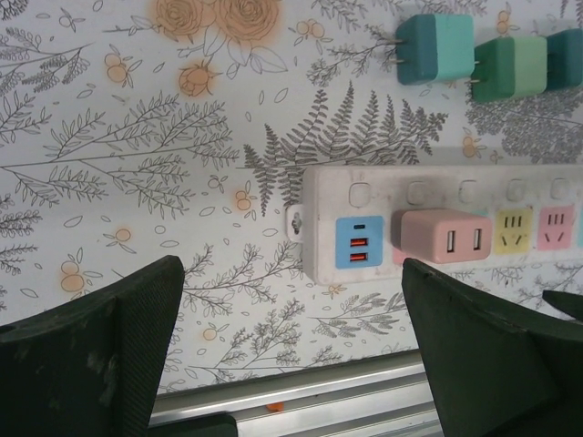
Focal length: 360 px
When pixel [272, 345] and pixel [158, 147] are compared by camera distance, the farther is pixel [272, 345].
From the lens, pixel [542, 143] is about 29.8cm away.
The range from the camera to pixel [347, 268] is 23.4cm.
